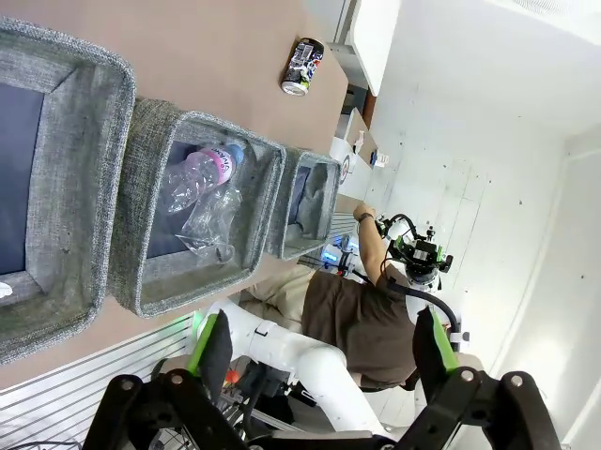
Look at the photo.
What distance is the point at (185, 112) from the camera at? About 0.29 m.
Distance of the point at (550, 64) from the lens? About 1.82 m.
Give me the depth of the point at (152, 247). About 0.42 m.
Which of the two, the point at (239, 364) or the point at (557, 184), is further from the camera? The point at (557, 184).
Tell me the distance from the viewpoint to the point at (512, 325). About 3.09 m.
Quick sanity check: the point at (454, 237) more than 1.5 m out from the camera? Return a boolean. True
How far apart are the point at (557, 184) and the point at (239, 364) in real space, point to point? About 3.54 m.
